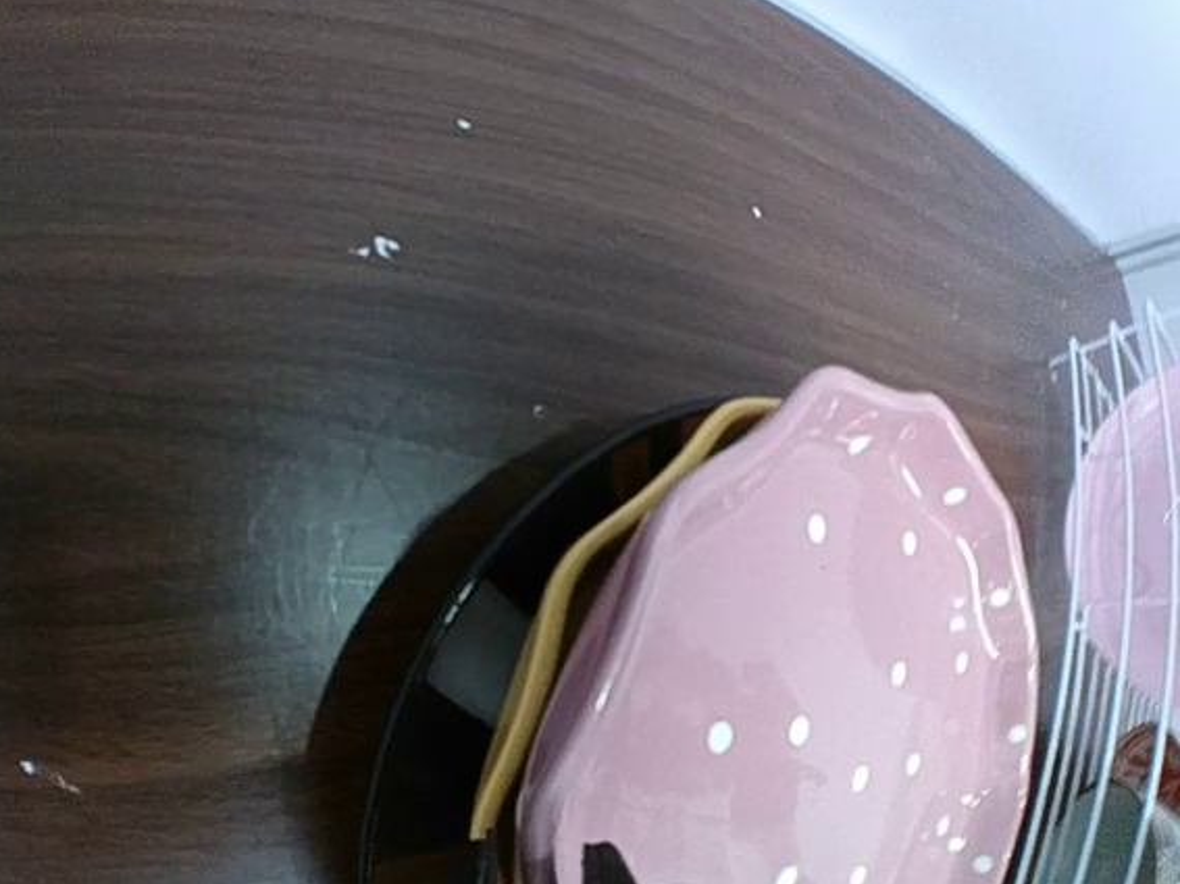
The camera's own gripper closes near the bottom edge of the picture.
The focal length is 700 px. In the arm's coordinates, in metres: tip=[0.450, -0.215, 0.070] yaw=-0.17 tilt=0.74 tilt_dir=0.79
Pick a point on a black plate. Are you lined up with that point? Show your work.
Black plate: at (433, 749)
Spot straight below the gripper: (539, 872)
Offset right in the picture ≈ -0.003 m
Offset up in the picture ≈ 0.013 m
Picture right, in the arm's axes = (cos(yaw), sin(yaw)) = (cos(-0.17), sin(-0.17)) = (0.986, -0.169)
Picture up, in the arm's axes = (-sin(yaw), cos(yaw)) = (0.169, 0.986)
Move = offset right × picture right + offset up × picture up = -0.003 × (0.986, -0.169) + 0.013 × (0.169, 0.986) = (-0.001, 0.013) m
New position = tip + move = (0.450, -0.215) + (-0.001, 0.013) = (0.449, -0.202) m
Distance to move = √((-0.001)² + 0.013²) = 0.013 m
Lined up (within 0.02 m)? 0.013 < 0.02, so yes
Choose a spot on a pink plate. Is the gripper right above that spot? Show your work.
Pink plate: at (1099, 510)
Spot straight below the gripper: (539, 872)
Offset right in the picture ≈ 0.350 m
Offset up in the picture ≈ 0.087 m
Picture right, in the arm's axes = (cos(yaw), sin(yaw)) = (cos(-0.17), sin(-0.17)) = (0.986, -0.169)
Picture up, in the arm's axes = (-sin(yaw), cos(yaw)) = (0.169, 0.986)
Move = offset right × picture right + offset up × picture up = 0.350 × (0.986, -0.169) + 0.087 × (0.169, 0.986) = (0.360, 0.027) m
New position = tip + move = (0.450, -0.215) + (0.360, 0.027) = (0.810, -0.188) m
Distance to move = √(0.360² + 0.027²) = 0.361 m
Lined up (within 0.02 m)? 0.361 ≥ 0.02, so no
